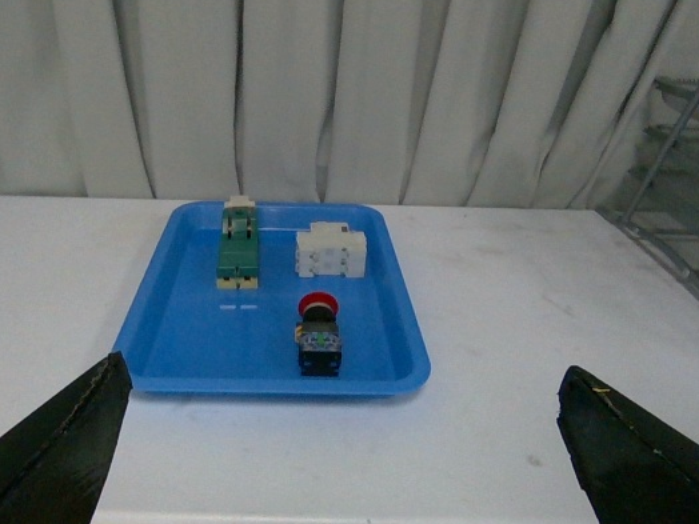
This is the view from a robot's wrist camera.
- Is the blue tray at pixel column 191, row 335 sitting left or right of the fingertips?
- Looks like left.
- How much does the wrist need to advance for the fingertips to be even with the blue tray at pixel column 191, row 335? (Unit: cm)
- 32.3 cm along the approach axis.
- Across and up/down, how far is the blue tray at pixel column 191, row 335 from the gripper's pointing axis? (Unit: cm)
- The gripper should go 10.0 cm to the left and 25.7 cm down.
